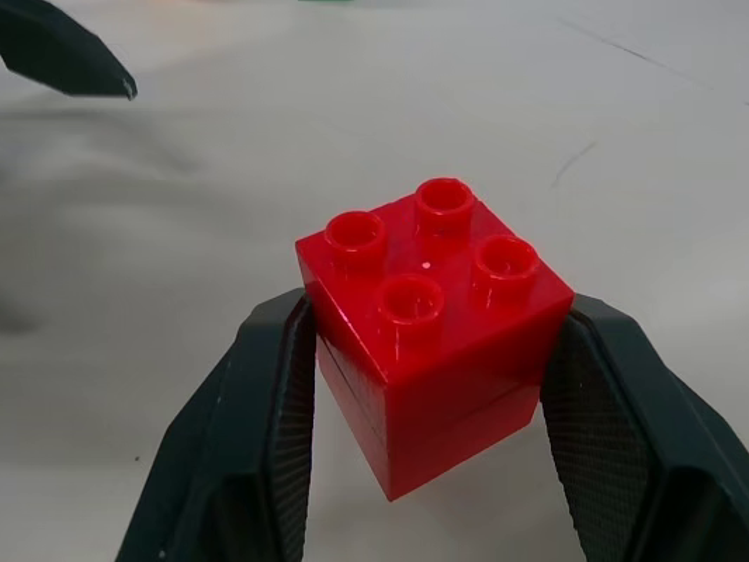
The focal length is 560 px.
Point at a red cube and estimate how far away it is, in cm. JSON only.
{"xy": [440, 311], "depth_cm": 7.3}
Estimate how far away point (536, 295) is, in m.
0.080
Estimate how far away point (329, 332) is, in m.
0.092
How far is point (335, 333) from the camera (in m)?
0.088
